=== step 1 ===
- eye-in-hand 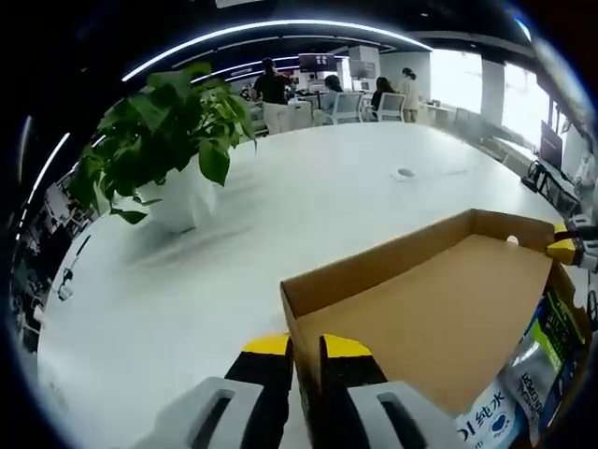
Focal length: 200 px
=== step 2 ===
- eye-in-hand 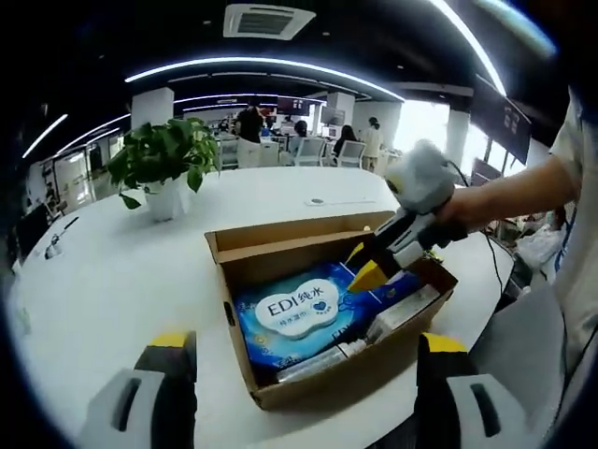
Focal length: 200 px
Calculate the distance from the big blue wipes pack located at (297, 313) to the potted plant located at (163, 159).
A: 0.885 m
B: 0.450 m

B

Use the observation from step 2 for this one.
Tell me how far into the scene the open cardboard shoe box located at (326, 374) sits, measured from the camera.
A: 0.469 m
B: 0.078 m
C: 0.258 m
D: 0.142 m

D

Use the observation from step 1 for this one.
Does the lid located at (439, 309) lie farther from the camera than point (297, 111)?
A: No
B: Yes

A

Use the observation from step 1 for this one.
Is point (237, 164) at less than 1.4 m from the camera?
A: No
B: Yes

B

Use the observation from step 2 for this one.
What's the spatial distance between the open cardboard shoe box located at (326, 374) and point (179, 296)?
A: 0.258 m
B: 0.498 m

A

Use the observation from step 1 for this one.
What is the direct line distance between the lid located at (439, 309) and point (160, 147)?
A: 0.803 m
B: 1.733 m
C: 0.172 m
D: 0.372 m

D

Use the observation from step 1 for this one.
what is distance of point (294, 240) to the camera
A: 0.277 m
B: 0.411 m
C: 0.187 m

A

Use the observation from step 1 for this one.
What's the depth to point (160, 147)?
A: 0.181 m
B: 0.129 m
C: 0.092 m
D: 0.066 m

A

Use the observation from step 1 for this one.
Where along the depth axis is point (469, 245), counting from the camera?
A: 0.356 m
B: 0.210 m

B

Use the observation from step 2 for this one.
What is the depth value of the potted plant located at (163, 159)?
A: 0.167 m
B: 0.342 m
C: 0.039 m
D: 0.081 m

B

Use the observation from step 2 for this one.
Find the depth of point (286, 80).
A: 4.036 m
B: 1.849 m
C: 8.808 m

A

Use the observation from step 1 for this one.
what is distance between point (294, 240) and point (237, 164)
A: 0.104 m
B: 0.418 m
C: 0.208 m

B

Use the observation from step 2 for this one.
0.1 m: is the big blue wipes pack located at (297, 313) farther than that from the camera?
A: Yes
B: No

A

